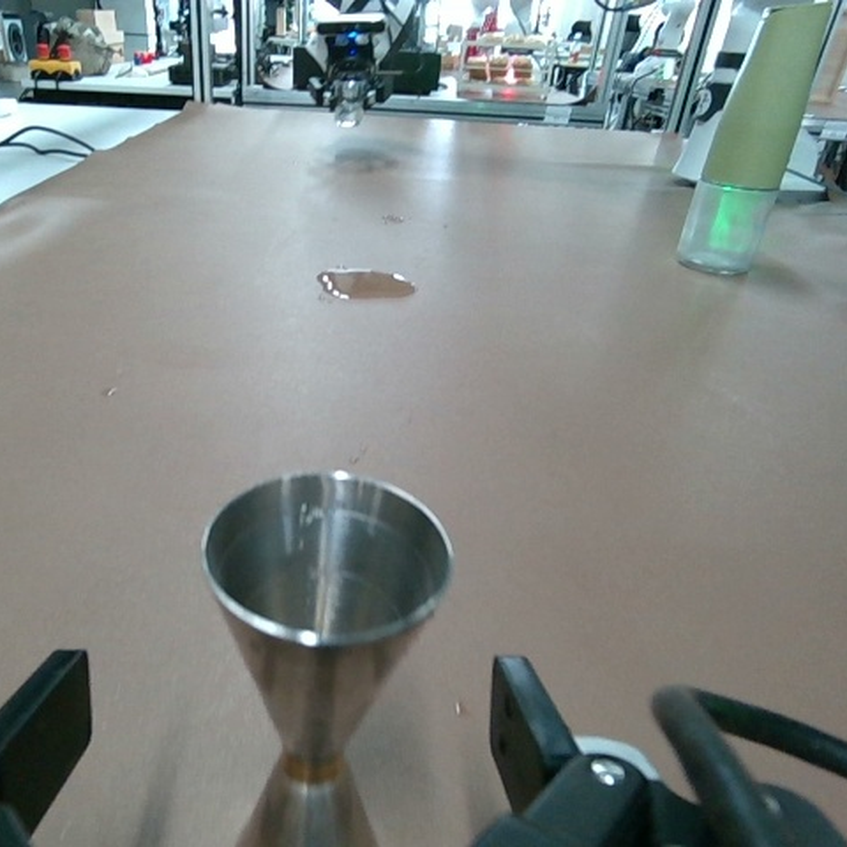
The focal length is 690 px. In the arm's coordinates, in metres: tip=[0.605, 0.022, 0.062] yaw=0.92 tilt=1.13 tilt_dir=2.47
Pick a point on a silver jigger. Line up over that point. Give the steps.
Silver jigger: at (325, 565)
Going straight down, the gripper lands at: (290, 689)
Gap right in the image ~ 0.008 m
Gap up in the image ~ 0.004 m
Image right, in the arm's axes = (cos(yaw), sin(yaw)) = (cos(0.92), sin(0.92)) = (0.606, 0.796)
Image up, in the arm's axes = (-sin(yaw), cos(yaw)) = (-0.796, 0.606)
Move = gap right * image right + gap up * image up = 0.008 * (0.606, 0.796) + 0.004 * (-0.796, 0.606) = (0.002, 0.009) m
Goal = tip + move = (0.605, 0.022) + (0.002, 0.009) = (0.607, 0.031) m
Length of the move = sqrt(0.002**2 + 0.009**2) = 0.009 m
Lined up to begin with (within 0.02 m)? 0.009 < 0.02, so yes
